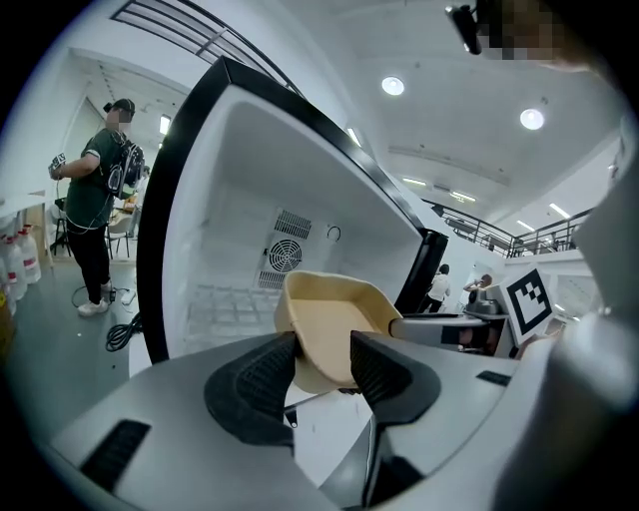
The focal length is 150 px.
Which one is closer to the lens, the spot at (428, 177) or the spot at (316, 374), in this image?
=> the spot at (316, 374)
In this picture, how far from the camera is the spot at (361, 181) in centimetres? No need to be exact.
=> 15 centimeters
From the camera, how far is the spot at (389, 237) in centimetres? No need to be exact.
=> 34 centimeters
